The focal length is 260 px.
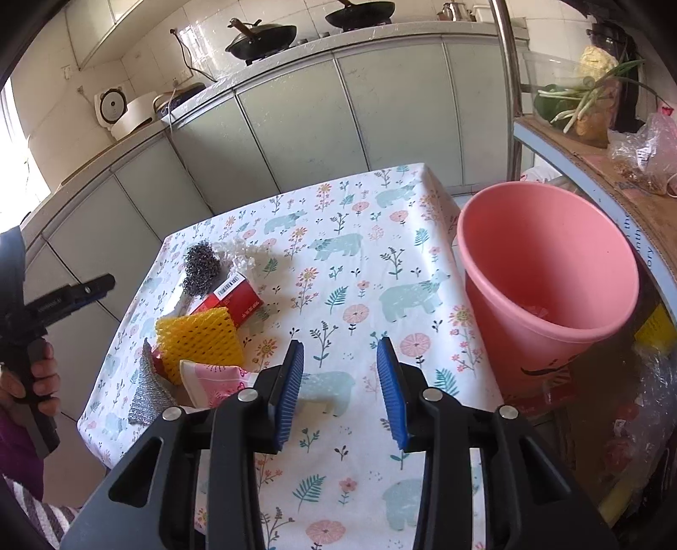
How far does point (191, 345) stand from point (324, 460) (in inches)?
5.82

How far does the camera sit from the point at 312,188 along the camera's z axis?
0.392m

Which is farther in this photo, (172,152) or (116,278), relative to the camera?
(172,152)

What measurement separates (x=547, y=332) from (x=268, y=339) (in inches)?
9.55

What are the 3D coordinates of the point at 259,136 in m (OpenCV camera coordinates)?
(-0.320, -0.576, 0.893)

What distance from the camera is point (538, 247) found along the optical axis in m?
0.293

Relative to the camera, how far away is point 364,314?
0.738ft

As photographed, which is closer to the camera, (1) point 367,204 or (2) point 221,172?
(1) point 367,204

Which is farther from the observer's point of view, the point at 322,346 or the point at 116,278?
the point at 116,278

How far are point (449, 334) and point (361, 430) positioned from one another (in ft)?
0.310

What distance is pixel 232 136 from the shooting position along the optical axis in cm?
88.5

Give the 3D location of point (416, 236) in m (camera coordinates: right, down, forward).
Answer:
(0.081, -0.046, 0.267)

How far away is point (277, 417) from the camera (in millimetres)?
69

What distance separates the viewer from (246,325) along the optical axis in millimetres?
258

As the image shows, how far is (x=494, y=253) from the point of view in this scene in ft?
0.995

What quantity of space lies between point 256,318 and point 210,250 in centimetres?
11.5

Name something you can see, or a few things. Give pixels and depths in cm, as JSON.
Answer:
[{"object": "pink bucket", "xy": [546, 288], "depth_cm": 31.9}]

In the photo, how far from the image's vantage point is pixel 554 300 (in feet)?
1.026
